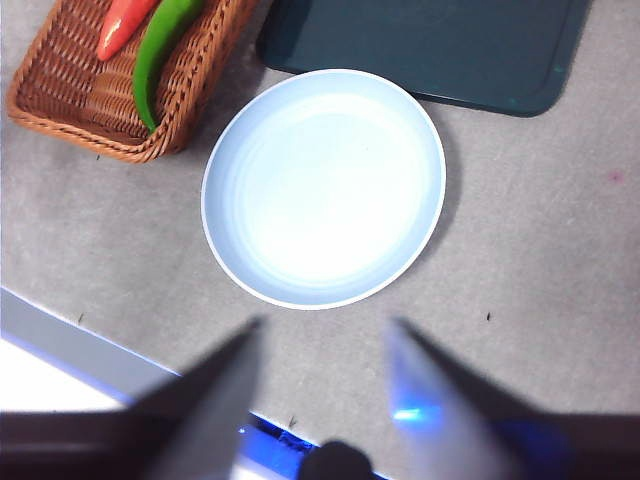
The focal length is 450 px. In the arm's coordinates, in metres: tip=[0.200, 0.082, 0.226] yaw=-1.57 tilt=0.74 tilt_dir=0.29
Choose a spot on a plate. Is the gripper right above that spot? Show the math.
Plate: pixel (323, 184)
Going straight down, the gripper lands at: (401, 375)
Error right in the picture ≈ -0.057 m
Error up in the picture ≈ 0.152 m
Picture right, in the arm's axes = (cos(yaw), sin(yaw)) = (cos(-1.57), sin(-1.57)) = (0.001, -1.000)
Picture up, in the arm's axes = (-sin(yaw), cos(yaw)) = (1.000, 0.001)
Move = error right × picture right + error up × picture up = -0.057 × (0.001, -1.000) + 0.152 × (1.000, 0.001) = (0.152, 0.057) m
New position = tip + move = (0.200, 0.082) + (0.152, 0.057) = (0.352, 0.139) m
Distance to move = √(0.152² + 0.057²) = 0.162 m
Lined up (within 0.02 m)? 0.162 ≥ 0.02, so no
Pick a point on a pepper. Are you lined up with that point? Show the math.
Pepper: pixel (174, 15)
Going straight down, the gripper lands at: (401, 375)
Error right in the picture ≈ -0.187 m
Error up in the picture ≈ 0.313 m
Picture right, in the arm's axes = (cos(yaw), sin(yaw)) = (cos(-1.57), sin(-1.57)) = (0.001, -1.000)
Picture up, in the arm's axes = (-sin(yaw), cos(yaw)) = (1.000, 0.001)
Move = error right × picture right + error up × picture up = -0.187 × (0.001, -1.000) + 0.313 × (1.000, 0.001) = (0.313, 0.187) m
New position = tip + move = (0.200, 0.082) + (0.313, 0.187) = (0.513, 0.269) m
Distance to move = √(0.313² + 0.187²) = 0.365 m
Lined up (within 0.02 m)? 0.365 ≥ 0.02, so no
